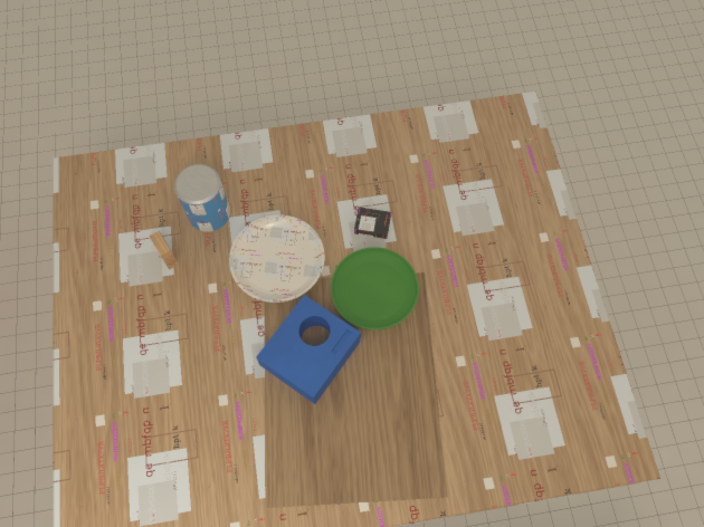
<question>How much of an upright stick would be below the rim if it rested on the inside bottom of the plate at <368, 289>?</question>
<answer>approximately 1.4 cm</answer>
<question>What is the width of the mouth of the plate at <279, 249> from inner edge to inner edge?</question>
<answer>approximately 15.1 cm</answer>
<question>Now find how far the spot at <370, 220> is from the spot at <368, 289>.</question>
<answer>approximately 12.2 cm</answer>
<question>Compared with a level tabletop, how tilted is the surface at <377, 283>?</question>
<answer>approximately 0°</answer>
